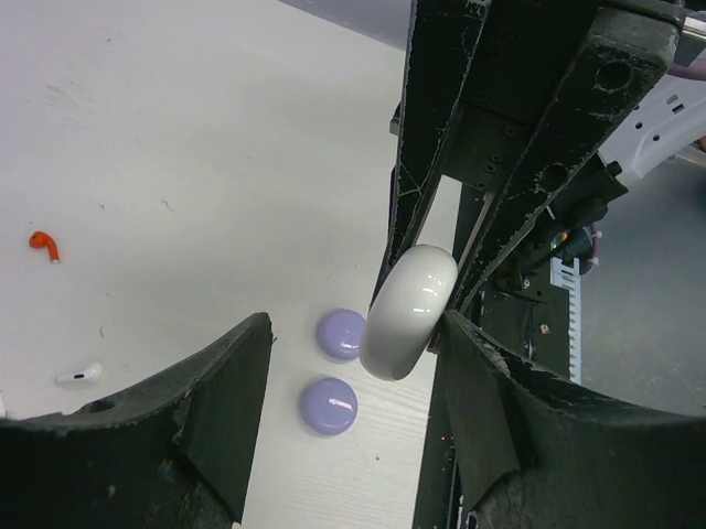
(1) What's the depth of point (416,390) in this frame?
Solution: around 423 millimeters
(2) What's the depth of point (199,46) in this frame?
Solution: around 532 millimeters
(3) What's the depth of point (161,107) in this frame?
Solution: around 481 millimeters
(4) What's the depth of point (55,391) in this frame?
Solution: around 342 millimeters
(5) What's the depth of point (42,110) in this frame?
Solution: around 440 millimeters
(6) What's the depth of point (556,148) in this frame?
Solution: around 128 millimeters
